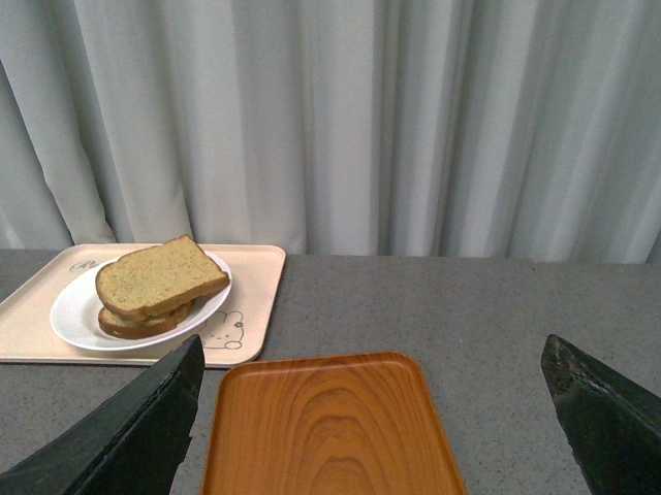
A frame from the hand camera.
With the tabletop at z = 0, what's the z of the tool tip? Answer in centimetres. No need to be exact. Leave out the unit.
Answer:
28
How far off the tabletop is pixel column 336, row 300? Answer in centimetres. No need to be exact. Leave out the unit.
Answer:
0
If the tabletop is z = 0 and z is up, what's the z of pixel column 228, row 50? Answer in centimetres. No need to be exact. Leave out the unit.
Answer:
31
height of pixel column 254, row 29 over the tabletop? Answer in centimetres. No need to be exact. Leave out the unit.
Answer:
34
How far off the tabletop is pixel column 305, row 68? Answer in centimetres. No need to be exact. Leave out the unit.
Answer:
29
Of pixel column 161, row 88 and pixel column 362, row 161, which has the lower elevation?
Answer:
pixel column 362, row 161
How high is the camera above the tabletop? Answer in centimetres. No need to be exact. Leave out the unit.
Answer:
35
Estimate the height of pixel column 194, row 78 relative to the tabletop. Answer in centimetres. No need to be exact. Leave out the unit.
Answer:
28
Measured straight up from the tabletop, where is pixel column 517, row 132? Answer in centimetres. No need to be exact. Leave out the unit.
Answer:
20
